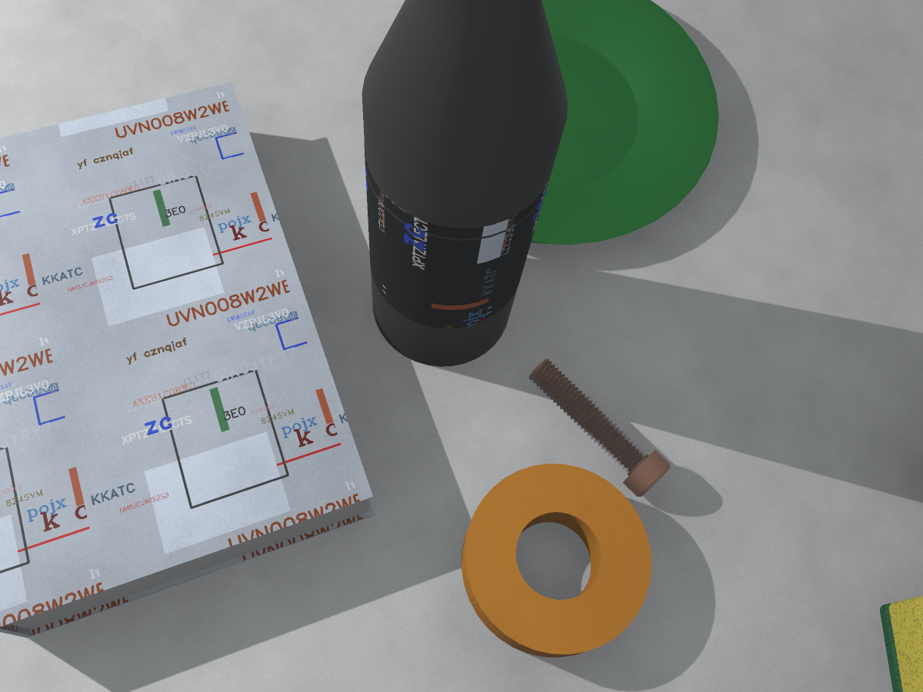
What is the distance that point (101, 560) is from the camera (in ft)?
0.987

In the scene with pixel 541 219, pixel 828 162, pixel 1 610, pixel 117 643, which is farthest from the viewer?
pixel 828 162

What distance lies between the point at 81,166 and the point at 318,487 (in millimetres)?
168

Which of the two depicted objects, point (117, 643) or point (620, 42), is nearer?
point (117, 643)

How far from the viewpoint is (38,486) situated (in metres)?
0.309

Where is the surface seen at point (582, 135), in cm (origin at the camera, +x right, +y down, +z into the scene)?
(5.7, -10.0, 41.7)

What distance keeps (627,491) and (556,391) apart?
4.9 cm

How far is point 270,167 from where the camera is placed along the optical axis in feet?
1.322

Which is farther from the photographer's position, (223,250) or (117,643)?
(223,250)

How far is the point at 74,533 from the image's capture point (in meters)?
0.304

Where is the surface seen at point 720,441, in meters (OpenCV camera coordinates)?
(0.108, 0.040, 0.367)

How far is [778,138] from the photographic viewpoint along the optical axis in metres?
0.430

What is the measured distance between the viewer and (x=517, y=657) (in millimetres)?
328

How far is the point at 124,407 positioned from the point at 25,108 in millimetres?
174

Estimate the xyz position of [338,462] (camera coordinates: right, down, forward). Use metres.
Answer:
(-0.045, 0.042, 0.320)

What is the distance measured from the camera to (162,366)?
329mm

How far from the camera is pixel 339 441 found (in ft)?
1.060

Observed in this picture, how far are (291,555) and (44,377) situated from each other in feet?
0.370

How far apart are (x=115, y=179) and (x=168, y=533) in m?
0.148

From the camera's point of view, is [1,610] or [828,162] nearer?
[1,610]

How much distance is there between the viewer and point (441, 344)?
1.144 ft

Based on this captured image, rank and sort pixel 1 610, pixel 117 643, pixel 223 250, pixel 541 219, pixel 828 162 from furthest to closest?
1. pixel 828 162
2. pixel 541 219
3. pixel 223 250
4. pixel 117 643
5. pixel 1 610

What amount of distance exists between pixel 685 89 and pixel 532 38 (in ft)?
0.741
